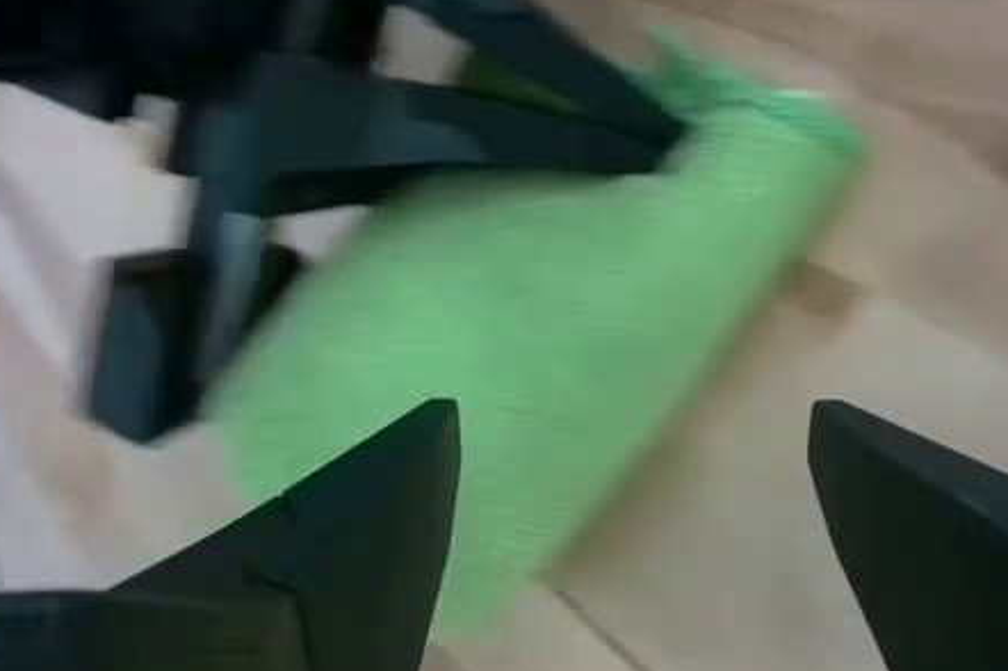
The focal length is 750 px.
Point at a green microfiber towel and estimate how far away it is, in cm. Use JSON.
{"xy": [539, 295], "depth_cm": 13.2}
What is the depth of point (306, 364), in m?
0.141
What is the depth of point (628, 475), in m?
0.154
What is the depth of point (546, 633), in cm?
16.1
